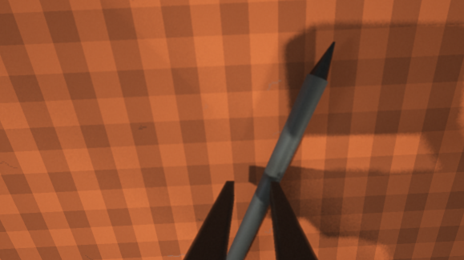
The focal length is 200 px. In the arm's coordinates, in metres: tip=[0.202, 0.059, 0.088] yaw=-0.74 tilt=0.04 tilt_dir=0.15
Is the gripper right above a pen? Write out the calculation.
Pen: at (278, 163)
Spot straight below the gripper: (251, 170)
Error right in the picture: about 0.012 m
Error up in the picture: about 0.008 m
Picture right, in the arm's axes = (cos(yaw), sin(yaw)) = (cos(-0.74), sin(-0.74)) = (0.738, -0.674)
Picture up, in the arm's axes = (-sin(yaw), cos(yaw)) = (0.674, 0.738)
Move = error right * picture right + error up * picture up = 0.012 * (0.738, -0.674) + 0.008 * (0.674, 0.738) = (0.014, -0.002) m
Target = tip + move = (0.202, 0.059) + (0.014, -0.002) = (0.216, 0.057) m
Distance to move = sqrt(0.014^2 + (-0.002)^2) = 0.014 m
Lined up (within 0.02 m)? 0.014 < 0.02, so yes
